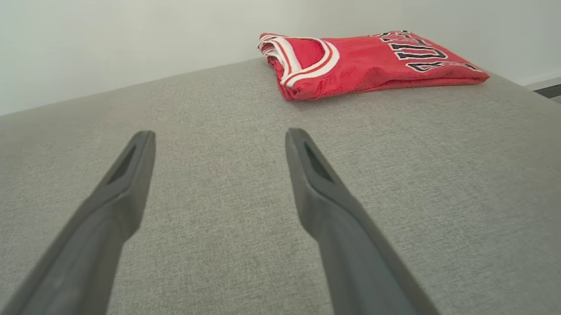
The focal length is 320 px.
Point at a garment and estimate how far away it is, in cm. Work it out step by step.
Position in the image: (330, 66)
Opposite edges: (272, 67), (469, 63)
Span in pixels = √((469 − 272)² + (67 − 63)²) = 197 px
Physical span ≈ 20.6 cm
Distance from the camera = focal length × physical span / span in pixels = 320 × 20.6 / 197 = 33.5 cm
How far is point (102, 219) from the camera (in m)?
0.075
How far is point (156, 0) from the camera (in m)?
0.580
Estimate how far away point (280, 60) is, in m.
0.384
